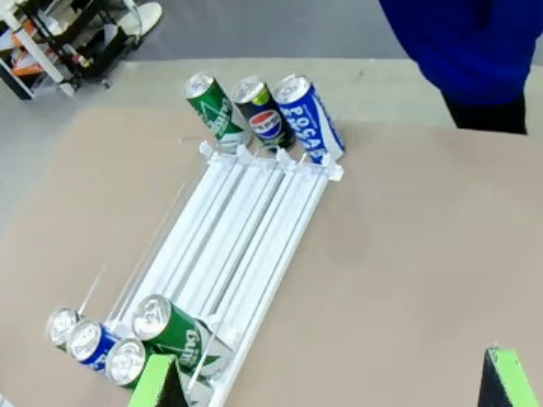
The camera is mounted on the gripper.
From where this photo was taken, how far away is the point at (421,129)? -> 72 centimetres or so.
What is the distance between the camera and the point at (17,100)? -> Close to 344 centimetres.
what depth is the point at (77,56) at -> About 286 centimetres.
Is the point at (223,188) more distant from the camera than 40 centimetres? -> yes
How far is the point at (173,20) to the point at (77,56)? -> roughly 63 centimetres
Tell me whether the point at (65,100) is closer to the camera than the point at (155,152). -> no
